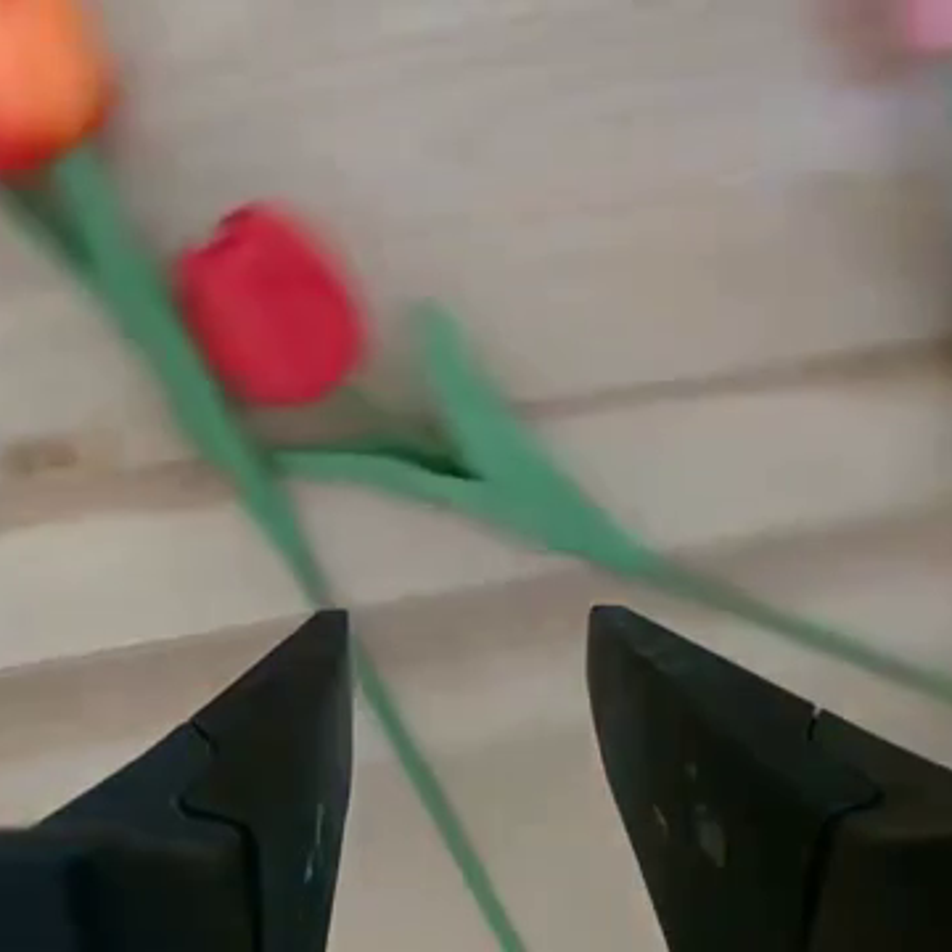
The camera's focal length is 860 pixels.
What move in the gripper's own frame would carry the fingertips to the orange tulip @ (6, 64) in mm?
Left 85 millimeters, then up 76 millimeters, then forward 89 millimeters
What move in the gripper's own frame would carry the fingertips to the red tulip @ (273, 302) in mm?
Left 35 millimeters, then up 28 millimeters, then forward 98 millimeters
